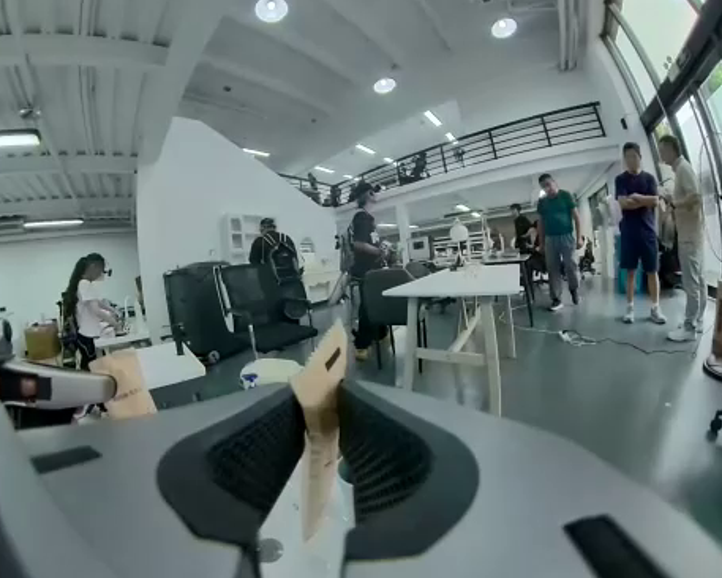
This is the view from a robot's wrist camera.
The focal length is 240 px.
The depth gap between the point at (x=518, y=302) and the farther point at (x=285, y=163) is 14 ft.
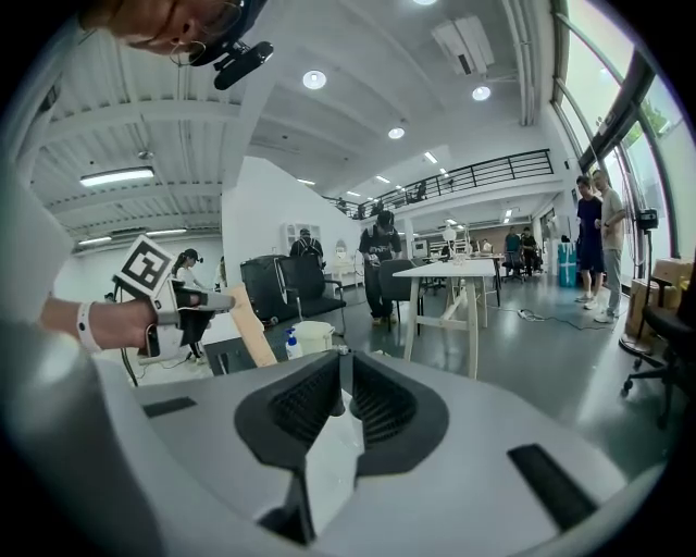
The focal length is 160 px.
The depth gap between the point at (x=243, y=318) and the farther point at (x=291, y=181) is 11 ft.
